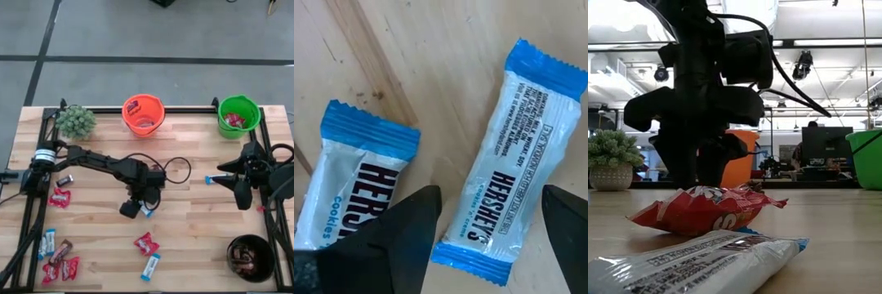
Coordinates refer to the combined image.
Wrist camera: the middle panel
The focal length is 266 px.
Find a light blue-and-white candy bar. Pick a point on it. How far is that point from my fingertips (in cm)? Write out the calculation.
Where the fingertips would meet: at (489, 195), depth ≈ 11.0 cm
Light blue-and-white candy bar: at (516, 196), depth ≈ 9.7 cm
Ahead = object depth − fingertip depth = 9.7 − 11.0 = -1.3 cm
Right of the fingertips ≈ 0.9 cm
Down from the fingertips ≈ -0.2 cm
Straight-line distance = √(ahead² + right² + down²) = √((-1.3)² + 0.9² + (-0.2)²) = 1.6 cm
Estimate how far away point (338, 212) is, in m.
0.09
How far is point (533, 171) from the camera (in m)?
0.09
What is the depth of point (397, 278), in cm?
6.4
